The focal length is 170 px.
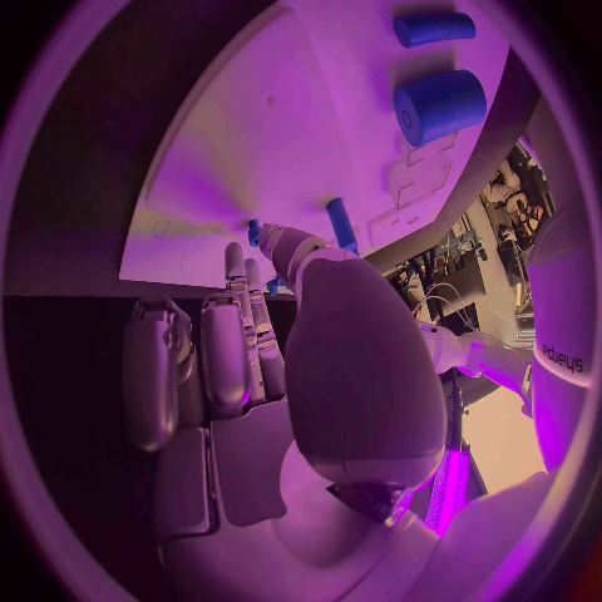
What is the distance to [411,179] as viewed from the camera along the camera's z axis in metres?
0.12

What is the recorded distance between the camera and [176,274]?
16.4 cm

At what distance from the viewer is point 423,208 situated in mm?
213

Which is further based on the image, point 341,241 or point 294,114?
point 341,241

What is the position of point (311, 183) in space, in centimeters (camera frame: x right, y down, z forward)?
(1.3, -7.7, 12.7)

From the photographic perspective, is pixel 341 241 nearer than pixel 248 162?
No

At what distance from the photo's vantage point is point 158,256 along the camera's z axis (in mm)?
126

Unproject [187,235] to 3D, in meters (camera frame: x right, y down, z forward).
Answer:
(-0.094, -0.045, 0.124)

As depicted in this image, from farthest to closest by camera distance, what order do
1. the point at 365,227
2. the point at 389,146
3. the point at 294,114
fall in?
the point at 365,227
the point at 389,146
the point at 294,114

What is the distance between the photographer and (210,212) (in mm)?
115

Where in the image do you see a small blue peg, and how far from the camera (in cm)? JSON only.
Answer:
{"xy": [255, 231], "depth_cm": 12.2}

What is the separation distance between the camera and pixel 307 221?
0.17 m

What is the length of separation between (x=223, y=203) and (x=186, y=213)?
0.097 ft

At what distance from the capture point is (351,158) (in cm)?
11.2

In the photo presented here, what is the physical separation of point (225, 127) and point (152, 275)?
14.9 centimetres

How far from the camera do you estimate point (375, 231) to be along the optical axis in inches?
9.31

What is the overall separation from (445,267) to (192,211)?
1.69 meters

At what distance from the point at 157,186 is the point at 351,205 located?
0.18 meters
